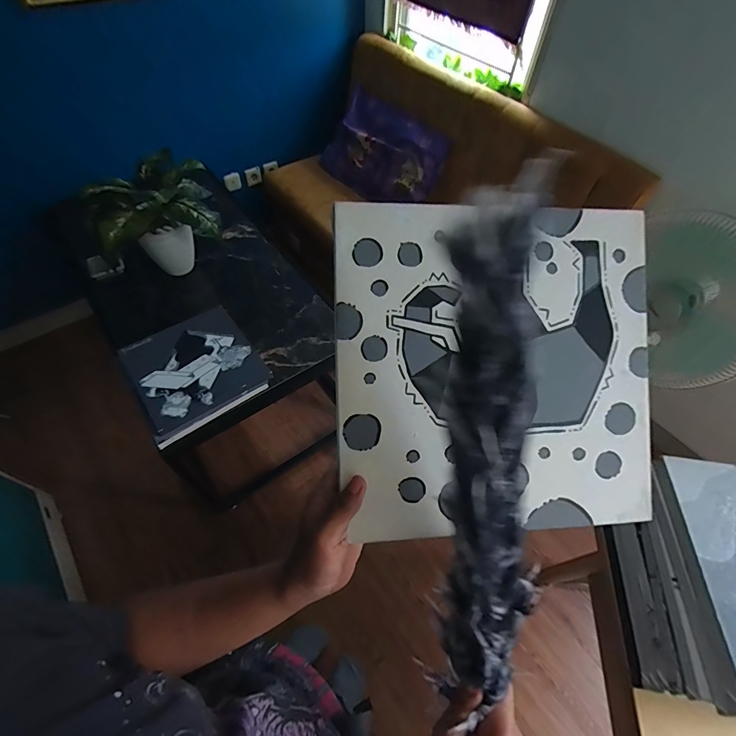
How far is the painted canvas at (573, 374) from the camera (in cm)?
35.4
